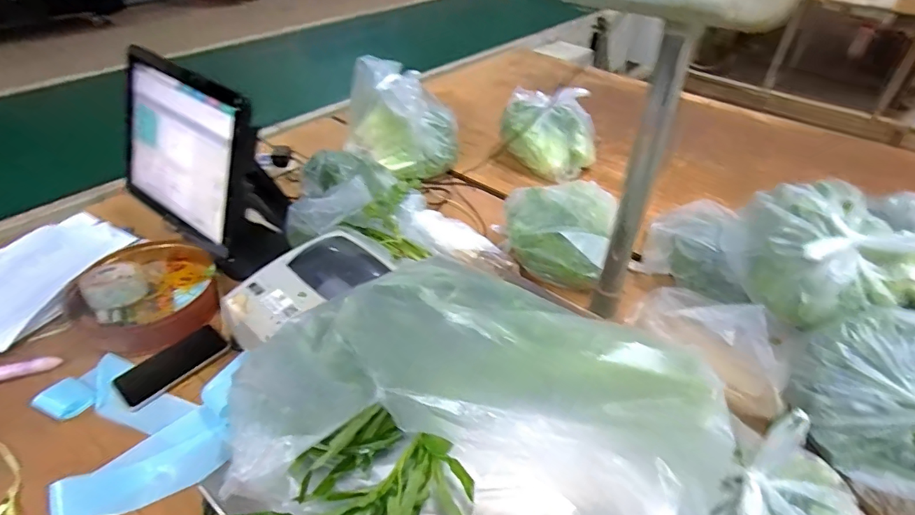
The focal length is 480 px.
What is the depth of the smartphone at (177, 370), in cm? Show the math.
Opposite edges: (120, 396), (222, 335)
Actual size across the view: about 19.0 cm
Size in the image = sqrt((222 - 120)^2 + (396 - 335)^2) = 119 px
Distance from the camera = focal length * actual size / size in the image = 480 * 19.0 / 119 = 76.6 cm
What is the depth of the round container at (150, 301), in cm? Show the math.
Opposite edges: (63, 298), (219, 298)
Actual size across the view: about 27.9 cm
Size in the image = 219 - 63 = 156 px
Distance from the camera = focal length * actual size / size in the image = 480 * 27.9 / 156 = 85.8 cm
